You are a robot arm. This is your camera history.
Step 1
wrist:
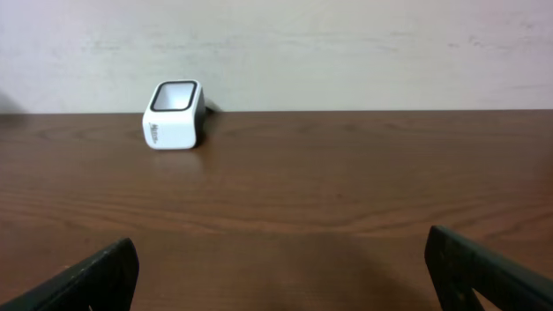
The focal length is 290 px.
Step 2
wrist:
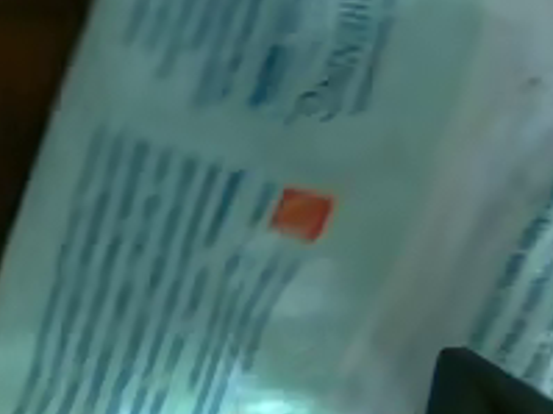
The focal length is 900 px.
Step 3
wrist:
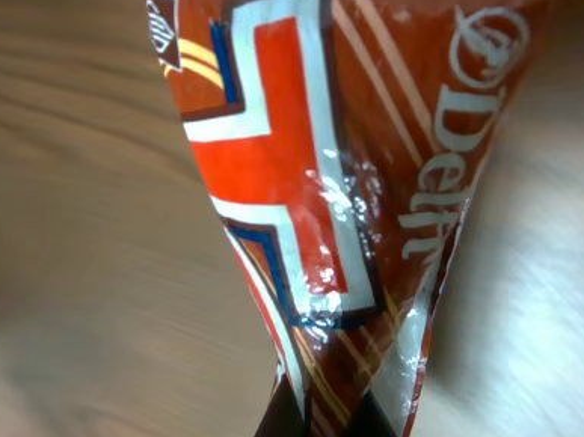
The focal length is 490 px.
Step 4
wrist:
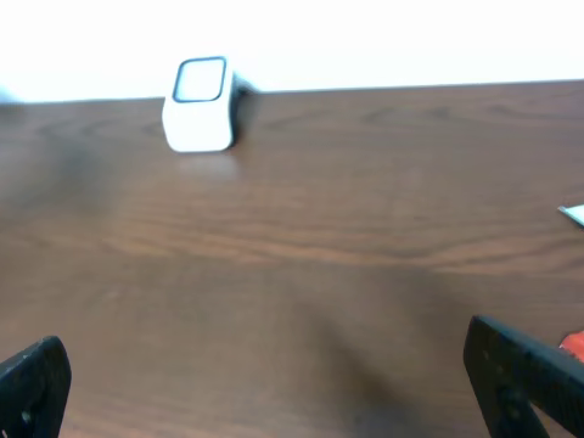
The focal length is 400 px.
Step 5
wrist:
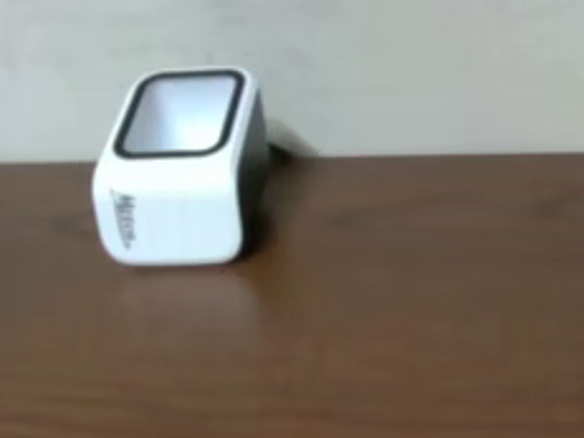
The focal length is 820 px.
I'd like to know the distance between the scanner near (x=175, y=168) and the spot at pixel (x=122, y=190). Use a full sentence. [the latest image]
Taking depth into account, the scanner near (x=175, y=168) and the spot at pixel (x=122, y=190) are 3 centimetres apart.
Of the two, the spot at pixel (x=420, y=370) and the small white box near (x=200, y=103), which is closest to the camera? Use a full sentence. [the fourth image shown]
Measured from the camera, the closer of the spot at pixel (x=420, y=370) and the small white box near (x=200, y=103) is the spot at pixel (x=420, y=370).
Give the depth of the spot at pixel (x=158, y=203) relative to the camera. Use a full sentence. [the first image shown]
The spot at pixel (x=158, y=203) has a depth from the camera of 37 centimetres.
